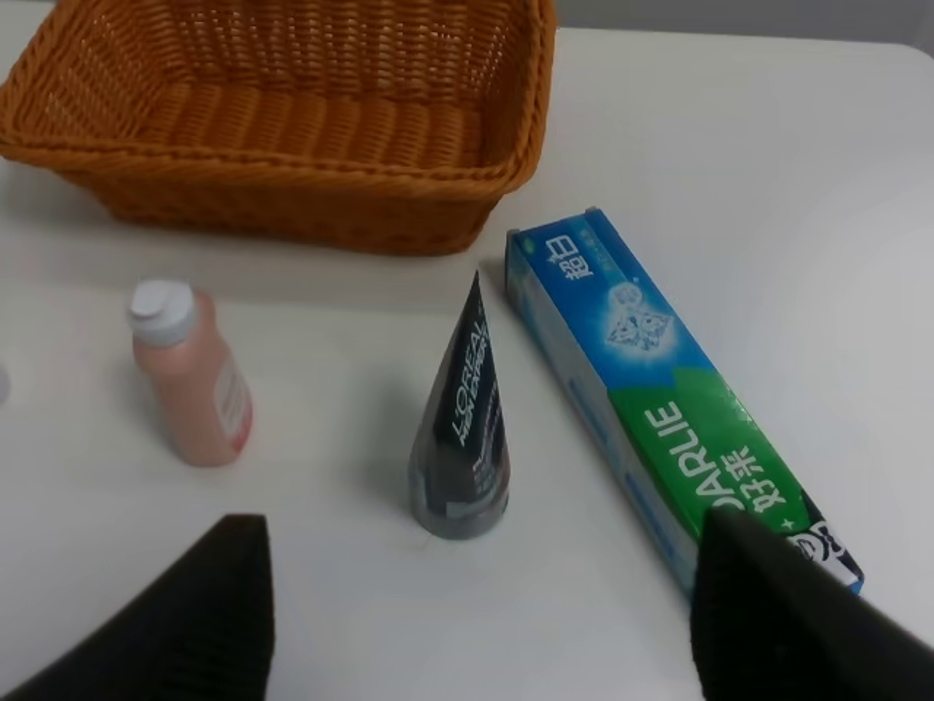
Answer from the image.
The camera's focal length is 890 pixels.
Is the width of the bottle at column 180, row 349 above 2 cm? True or false?
true

How far does the camera sit from the bottle at column 180, row 349? Report lengths in centimetres. No need to be exact. Tell me briefly.
Along the camera's viewing axis, the bottle at column 180, row 349 is 38 cm out.

